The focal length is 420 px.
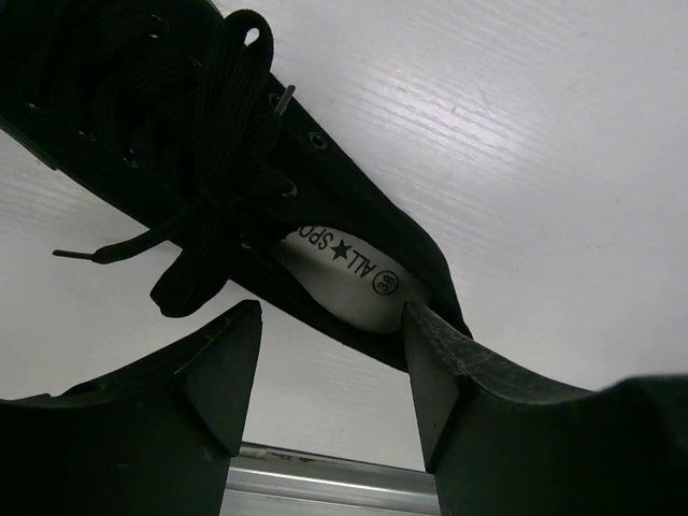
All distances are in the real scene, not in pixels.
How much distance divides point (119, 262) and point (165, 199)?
6.5 cm

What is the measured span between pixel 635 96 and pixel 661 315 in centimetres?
14.3

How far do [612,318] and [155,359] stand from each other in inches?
10.68

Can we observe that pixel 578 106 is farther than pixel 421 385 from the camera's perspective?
Yes

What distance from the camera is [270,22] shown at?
175mm

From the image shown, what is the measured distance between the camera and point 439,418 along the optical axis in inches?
3.75

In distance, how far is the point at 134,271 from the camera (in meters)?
0.198

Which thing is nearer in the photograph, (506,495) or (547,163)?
(506,495)

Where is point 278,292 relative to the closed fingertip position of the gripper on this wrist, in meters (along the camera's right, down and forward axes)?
(-0.021, -0.005, 0.019)

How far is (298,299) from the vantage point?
0.559 feet

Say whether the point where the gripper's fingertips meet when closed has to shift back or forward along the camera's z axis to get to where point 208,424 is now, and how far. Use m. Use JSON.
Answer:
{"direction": "back", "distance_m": 0.054}

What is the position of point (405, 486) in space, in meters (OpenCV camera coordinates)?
(0.039, 0.149, 0.280)

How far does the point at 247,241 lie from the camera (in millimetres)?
149

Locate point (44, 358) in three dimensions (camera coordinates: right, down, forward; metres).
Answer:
(-0.149, 0.046, 0.204)

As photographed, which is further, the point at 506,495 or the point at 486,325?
the point at 486,325

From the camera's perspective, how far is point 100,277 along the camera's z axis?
197 millimetres

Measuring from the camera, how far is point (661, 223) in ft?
0.807

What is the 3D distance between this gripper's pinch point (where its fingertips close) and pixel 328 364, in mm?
96

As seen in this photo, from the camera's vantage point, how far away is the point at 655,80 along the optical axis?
0.215 meters

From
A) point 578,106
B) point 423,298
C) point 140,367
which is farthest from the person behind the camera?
point 578,106

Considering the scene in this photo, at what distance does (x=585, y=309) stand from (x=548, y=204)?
0.076 metres

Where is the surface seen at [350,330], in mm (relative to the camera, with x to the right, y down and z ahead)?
(2, 29, 184)

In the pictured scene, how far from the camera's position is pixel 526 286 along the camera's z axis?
0.244 meters

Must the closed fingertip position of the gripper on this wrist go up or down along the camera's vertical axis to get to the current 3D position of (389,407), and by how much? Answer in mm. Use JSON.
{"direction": "down", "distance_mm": 71}

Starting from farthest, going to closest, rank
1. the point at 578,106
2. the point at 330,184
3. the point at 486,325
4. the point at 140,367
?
the point at 486,325 > the point at 578,106 > the point at 330,184 > the point at 140,367

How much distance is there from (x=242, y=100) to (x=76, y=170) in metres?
0.074

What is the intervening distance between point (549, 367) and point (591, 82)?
0.168 m
